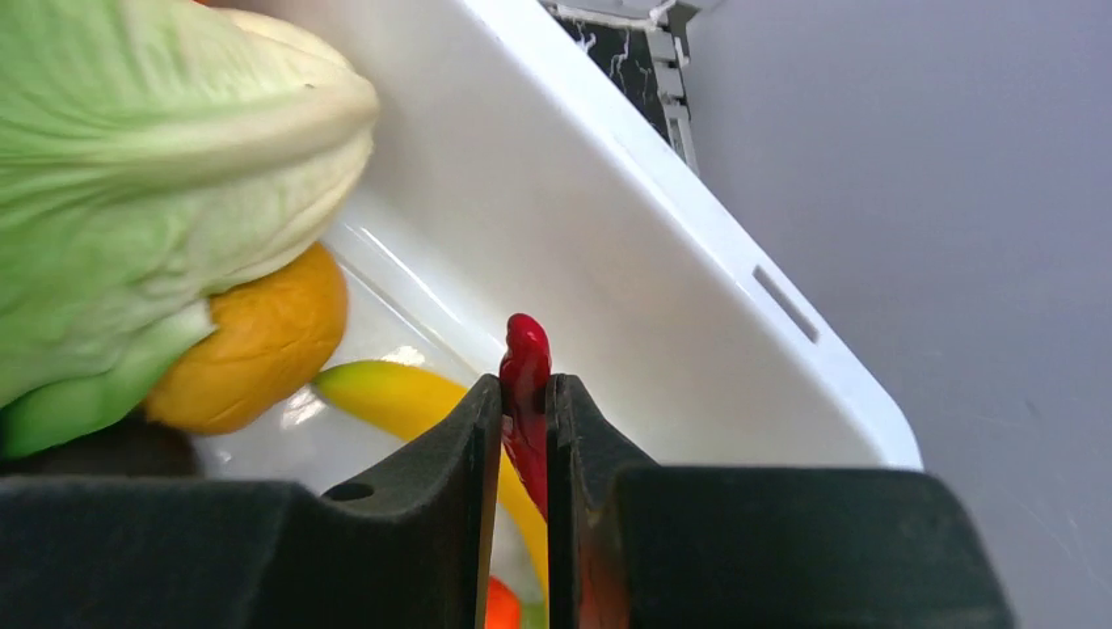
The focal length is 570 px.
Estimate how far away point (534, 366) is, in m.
0.140
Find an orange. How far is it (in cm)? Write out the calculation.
Location: (279, 315)
Edge pixels: (213, 298), (282, 399)
Span in the image = sqrt((282 - 213)**2 + (399 - 298)**2) = 122 px
Actual span ~ 4.6 cm
Depth = focal length * actual span / span in the image = 570 * 4.6 / 122 = 21.5 cm
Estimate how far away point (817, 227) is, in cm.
35.6
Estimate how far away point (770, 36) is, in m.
0.367
